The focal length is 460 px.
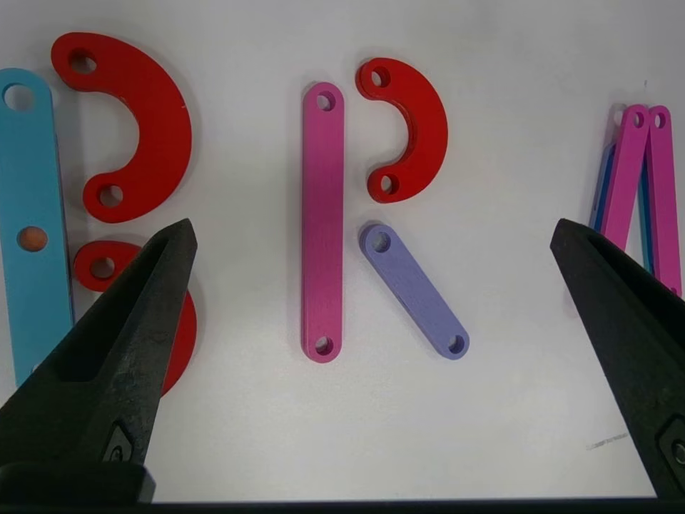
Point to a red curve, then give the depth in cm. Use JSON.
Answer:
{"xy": [430, 131], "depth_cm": 23.0}

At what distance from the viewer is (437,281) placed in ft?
0.808

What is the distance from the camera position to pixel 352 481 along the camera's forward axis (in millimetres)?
236

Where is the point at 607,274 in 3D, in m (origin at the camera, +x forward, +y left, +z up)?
(0.095, -0.055, -0.004)

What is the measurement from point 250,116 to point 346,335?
113 millimetres

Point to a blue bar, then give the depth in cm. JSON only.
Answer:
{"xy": [28, 220], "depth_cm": 16.7}

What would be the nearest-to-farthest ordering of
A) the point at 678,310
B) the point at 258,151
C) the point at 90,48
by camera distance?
the point at 678,310
the point at 90,48
the point at 258,151

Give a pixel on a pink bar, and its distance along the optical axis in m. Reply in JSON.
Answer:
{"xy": [322, 220], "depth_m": 0.213}

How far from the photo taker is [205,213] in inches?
7.89

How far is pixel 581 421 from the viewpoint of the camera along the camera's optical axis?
0.292 meters

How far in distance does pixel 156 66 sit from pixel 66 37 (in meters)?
0.032

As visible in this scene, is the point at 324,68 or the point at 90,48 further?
the point at 324,68

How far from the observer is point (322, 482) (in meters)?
0.230

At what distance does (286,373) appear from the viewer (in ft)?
0.719

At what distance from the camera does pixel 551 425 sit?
283mm

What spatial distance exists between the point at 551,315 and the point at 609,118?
0.128 metres

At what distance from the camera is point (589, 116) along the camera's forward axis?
27.6cm

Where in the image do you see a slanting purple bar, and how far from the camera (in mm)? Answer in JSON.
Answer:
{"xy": [415, 291], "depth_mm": 234}

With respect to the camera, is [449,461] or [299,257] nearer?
[299,257]

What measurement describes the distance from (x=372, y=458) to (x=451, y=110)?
18.7 cm

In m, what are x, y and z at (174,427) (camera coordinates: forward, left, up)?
(0.202, 0.074, -0.075)
